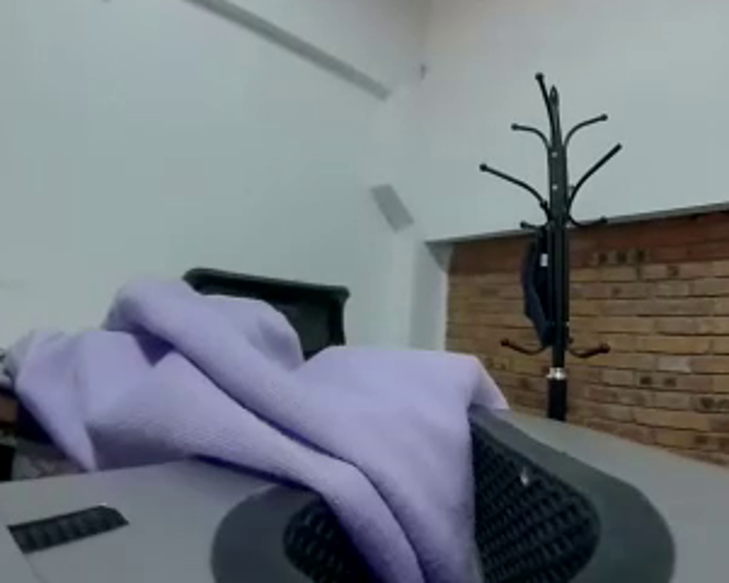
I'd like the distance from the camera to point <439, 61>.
About 1.598m.
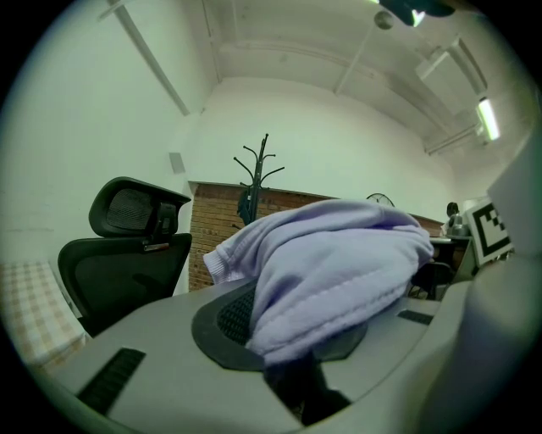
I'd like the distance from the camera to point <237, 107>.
About 1.232m.
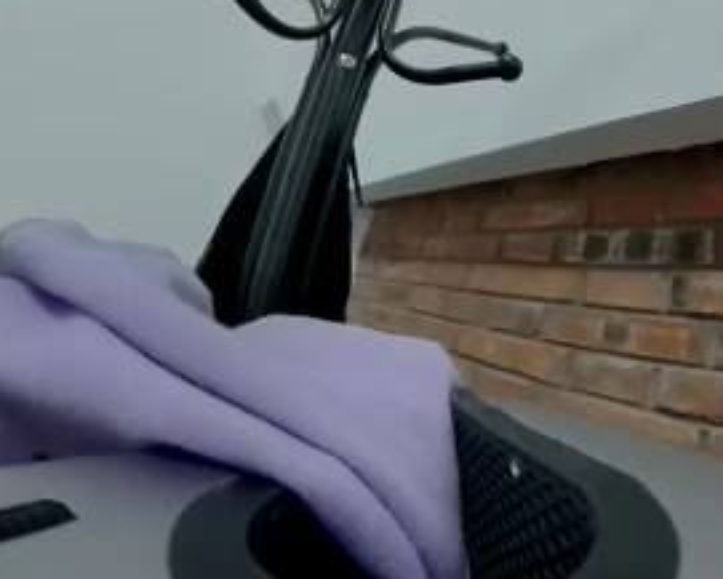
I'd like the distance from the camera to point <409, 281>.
About 0.883m.
